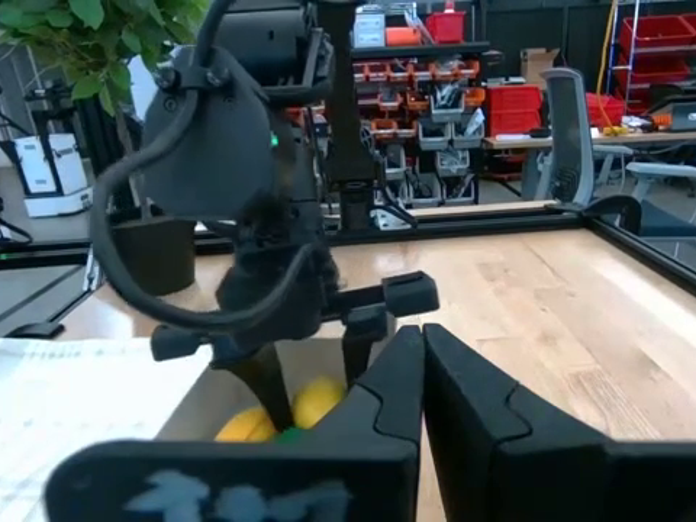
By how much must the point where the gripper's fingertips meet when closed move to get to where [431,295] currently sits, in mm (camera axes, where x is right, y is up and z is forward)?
(35, -2, 175)

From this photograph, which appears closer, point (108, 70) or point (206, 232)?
point (108, 70)

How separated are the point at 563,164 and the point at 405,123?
0.740m

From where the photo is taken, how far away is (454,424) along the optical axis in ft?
0.237

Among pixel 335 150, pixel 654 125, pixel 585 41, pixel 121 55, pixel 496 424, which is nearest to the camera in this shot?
pixel 496 424

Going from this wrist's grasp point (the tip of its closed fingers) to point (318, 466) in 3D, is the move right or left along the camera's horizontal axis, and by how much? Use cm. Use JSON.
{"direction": "left", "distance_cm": 1.8}

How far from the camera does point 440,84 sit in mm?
2034

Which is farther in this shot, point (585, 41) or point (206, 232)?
point (585, 41)

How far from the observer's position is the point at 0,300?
260.9cm

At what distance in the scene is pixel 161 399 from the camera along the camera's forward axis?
0.366 m

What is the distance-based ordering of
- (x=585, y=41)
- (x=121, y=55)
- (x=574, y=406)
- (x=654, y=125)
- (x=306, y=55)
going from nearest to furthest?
(x=306, y=55), (x=574, y=406), (x=121, y=55), (x=654, y=125), (x=585, y=41)

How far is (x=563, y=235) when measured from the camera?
0.673 m

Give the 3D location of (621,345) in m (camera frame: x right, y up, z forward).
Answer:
(0.242, -0.075, 0.400)

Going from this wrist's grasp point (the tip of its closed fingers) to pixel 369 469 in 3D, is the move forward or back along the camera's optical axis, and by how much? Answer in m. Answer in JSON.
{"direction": "back", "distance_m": 0.075}

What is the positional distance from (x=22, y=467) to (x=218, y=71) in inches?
10.81

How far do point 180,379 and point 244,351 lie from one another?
0.126 m

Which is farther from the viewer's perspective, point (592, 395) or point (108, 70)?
point (108, 70)

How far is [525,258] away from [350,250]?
243 millimetres

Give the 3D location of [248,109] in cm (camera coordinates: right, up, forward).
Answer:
(-4.4, 6.7, 20.9)

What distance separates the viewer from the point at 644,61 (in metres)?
3.431

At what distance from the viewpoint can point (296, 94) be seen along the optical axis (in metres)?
0.257

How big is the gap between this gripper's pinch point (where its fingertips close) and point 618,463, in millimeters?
76

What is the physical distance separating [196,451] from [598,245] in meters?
0.692

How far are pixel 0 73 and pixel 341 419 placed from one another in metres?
4.611

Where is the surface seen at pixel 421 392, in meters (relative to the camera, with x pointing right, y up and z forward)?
(0.011, -0.020, 0.070)

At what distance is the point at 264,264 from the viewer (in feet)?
0.821

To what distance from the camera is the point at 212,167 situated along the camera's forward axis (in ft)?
0.686
